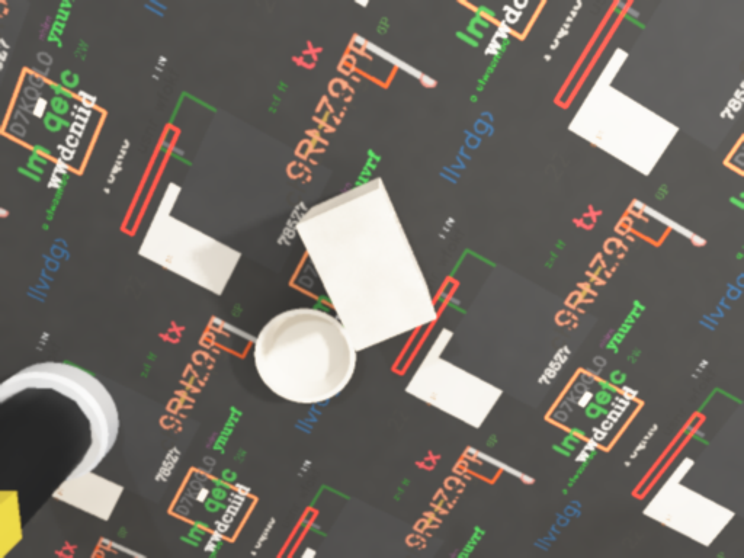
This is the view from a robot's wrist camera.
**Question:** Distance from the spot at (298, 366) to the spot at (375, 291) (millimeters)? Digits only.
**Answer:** 120

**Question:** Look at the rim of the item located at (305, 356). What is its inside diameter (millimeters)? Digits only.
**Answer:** 64

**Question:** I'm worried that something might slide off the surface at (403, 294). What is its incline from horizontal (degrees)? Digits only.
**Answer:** 0

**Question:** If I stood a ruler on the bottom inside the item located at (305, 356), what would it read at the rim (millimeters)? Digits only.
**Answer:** 16

